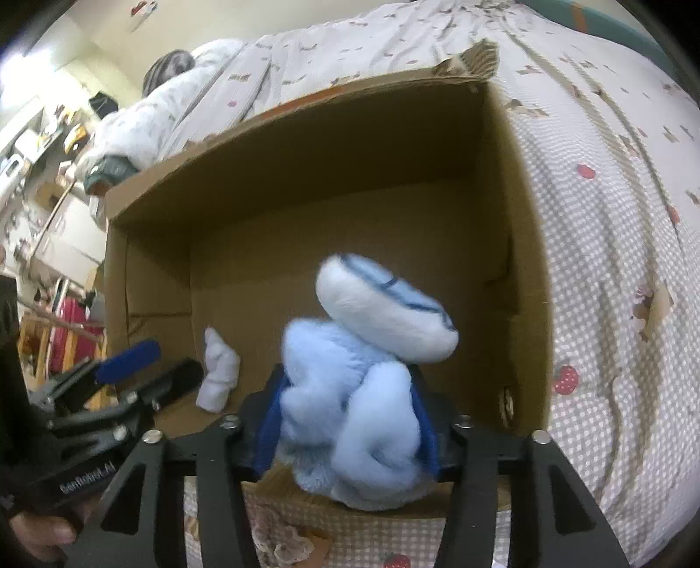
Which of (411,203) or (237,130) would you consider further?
(411,203)

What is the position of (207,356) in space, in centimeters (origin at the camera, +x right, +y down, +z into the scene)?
(-12.3, 4.7, 20.9)

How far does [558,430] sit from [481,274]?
0.121m

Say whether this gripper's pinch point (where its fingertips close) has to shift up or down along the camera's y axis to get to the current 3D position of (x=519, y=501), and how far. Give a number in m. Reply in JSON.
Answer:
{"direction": "down", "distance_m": 0.022}

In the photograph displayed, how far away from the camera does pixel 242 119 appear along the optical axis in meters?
0.484

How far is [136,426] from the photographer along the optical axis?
0.269ft

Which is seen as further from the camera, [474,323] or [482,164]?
[474,323]

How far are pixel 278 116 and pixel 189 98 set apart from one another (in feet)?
2.460

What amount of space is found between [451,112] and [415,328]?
0.102 metres

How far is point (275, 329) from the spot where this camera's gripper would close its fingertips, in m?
0.105

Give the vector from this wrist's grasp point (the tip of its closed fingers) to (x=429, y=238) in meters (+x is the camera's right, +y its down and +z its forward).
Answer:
(0.056, -0.081, 0.049)

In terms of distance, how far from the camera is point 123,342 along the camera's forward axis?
168mm

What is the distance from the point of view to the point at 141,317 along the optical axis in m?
0.190

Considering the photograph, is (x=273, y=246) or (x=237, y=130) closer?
(x=237, y=130)

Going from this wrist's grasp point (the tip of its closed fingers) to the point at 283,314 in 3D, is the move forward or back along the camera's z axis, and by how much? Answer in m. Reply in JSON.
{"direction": "forward", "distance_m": 0.083}

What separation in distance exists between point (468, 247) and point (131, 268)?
27.4 centimetres

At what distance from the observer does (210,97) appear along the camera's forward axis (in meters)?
0.474

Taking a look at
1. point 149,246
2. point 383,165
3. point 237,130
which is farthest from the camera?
point 149,246

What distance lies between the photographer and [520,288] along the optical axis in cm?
9.6

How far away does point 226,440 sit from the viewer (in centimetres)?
6.6

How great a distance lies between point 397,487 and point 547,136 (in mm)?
337

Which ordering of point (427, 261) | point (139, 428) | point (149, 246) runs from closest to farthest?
point (139, 428), point (427, 261), point (149, 246)

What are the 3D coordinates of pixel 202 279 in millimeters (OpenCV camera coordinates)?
(-147, -24, 244)

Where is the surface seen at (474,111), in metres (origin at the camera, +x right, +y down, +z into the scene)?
(0.059, -0.089, 0.091)

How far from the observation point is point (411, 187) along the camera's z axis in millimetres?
181

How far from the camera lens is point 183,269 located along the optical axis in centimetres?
24.2

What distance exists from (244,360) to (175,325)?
8.5 cm
